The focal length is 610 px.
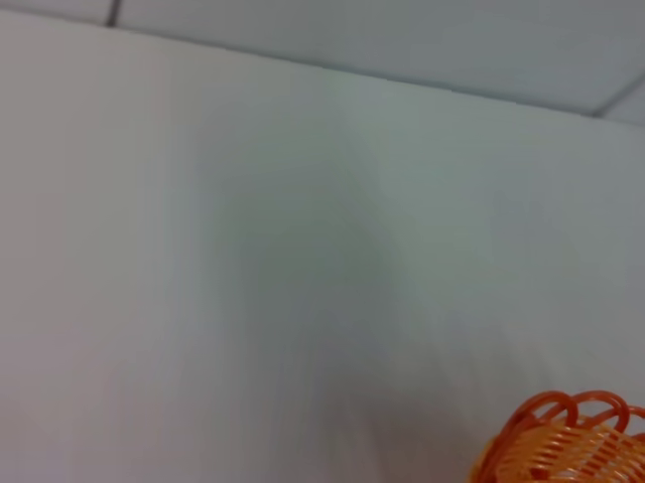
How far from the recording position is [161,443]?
219mm

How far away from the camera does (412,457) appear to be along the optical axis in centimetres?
26.8

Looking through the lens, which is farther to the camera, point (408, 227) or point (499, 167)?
point (499, 167)

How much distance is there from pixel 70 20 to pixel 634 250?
0.385 metres

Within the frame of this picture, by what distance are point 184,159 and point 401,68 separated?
17.0 centimetres

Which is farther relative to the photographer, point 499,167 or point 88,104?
point 499,167

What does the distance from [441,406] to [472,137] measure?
19.1 cm

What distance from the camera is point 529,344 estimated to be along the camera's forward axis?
338 millimetres

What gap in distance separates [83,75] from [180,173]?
0.201 ft

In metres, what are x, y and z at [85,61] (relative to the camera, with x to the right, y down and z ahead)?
(-0.105, -0.083, 0.282)

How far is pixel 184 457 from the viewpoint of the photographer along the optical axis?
0.221m

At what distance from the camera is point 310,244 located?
0.295 meters

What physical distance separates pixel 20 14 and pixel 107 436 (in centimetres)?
19.2

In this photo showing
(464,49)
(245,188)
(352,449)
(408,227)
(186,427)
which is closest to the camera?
(186,427)

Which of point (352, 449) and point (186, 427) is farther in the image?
point (352, 449)

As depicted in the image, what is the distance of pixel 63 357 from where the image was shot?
0.712 feet

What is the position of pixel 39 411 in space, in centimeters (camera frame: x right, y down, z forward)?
(-9.1, 5.5, 20.5)

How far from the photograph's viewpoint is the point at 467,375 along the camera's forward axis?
0.305m

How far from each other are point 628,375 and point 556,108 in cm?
21.2

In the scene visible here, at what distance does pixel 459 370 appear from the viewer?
0.996 ft

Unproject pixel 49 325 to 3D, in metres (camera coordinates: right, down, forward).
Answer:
(-0.094, 0.029, 0.220)

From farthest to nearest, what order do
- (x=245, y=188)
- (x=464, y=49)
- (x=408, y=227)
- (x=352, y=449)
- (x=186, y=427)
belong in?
(x=464, y=49), (x=408, y=227), (x=245, y=188), (x=352, y=449), (x=186, y=427)

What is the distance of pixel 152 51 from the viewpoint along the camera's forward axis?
304mm
